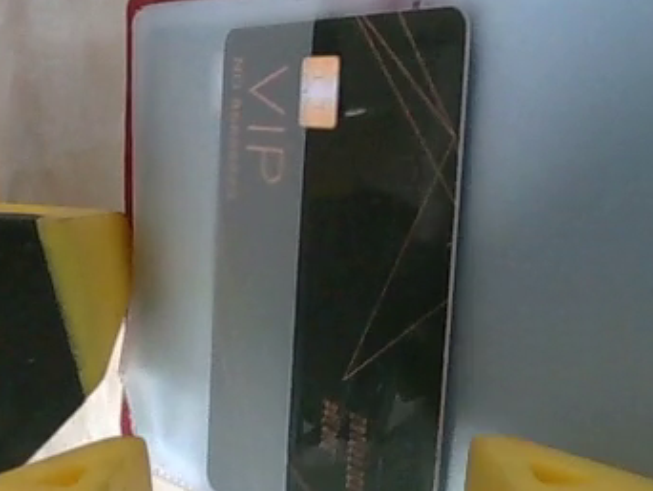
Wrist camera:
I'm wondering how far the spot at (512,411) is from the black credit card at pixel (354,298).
2.8 centimeters

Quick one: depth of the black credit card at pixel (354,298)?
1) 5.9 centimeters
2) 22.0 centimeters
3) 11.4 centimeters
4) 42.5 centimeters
3) 11.4 centimeters

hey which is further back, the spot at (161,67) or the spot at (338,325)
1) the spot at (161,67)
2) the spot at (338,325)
1) the spot at (161,67)

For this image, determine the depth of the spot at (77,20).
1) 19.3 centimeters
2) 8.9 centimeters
1) 19.3 centimeters

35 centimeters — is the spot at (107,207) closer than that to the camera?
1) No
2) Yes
2) Yes

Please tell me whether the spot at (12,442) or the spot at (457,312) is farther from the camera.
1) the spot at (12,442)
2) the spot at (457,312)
1) the spot at (12,442)

